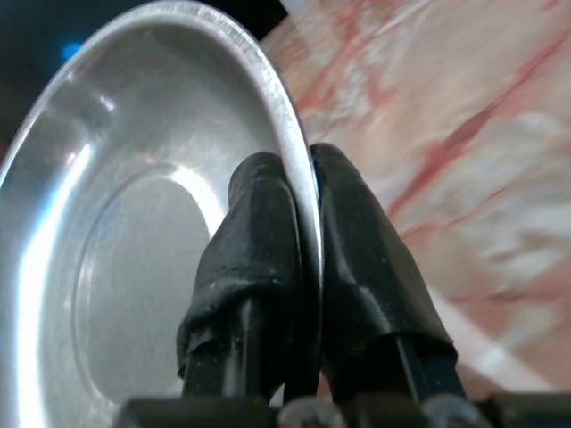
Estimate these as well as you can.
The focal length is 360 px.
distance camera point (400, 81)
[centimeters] 32.2 cm
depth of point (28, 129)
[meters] 0.180 m
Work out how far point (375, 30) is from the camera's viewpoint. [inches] 17.0 in
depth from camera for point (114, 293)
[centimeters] 15.7 cm
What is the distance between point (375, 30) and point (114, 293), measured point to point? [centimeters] 41.8 cm
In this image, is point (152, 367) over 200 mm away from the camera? No
